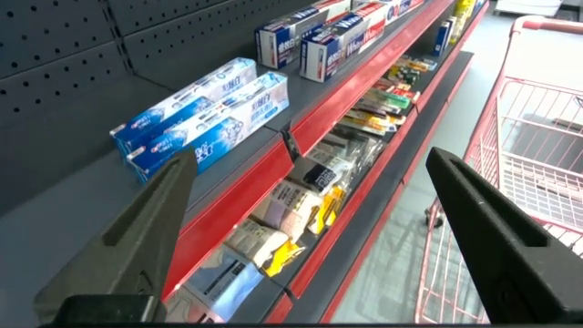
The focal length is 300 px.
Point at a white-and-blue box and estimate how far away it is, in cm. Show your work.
Pixel: (213, 131)
Opposite edges: (203, 112), (227, 152)
Apparent size = √((227 − 203)² + (152 − 112)²) = 47 px
Physical size ≈ 4.7 cm
Distance from the camera = focal length × physical size ÷ apparent size = 300 × 4.7 ÷ 47 = 30.0 cm
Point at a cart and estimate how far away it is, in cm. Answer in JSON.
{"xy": [525, 146], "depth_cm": 182.9}
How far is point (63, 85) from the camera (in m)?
0.43
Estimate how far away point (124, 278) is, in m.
0.07
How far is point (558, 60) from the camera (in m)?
2.66
